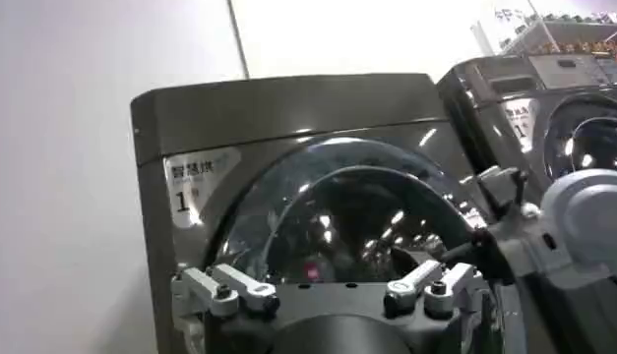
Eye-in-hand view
Operator: Of the spot at (507, 115) and the spot at (8, 43), is the latter farther from the camera?
Robot: yep
Operator: which is deeper the dryer door located at (357, 221) or the spot at (194, 15)
Answer in a sentence.
Robot: Between the dryer door located at (357, 221) and the spot at (194, 15), the object deeper in the scene is the spot at (194, 15).
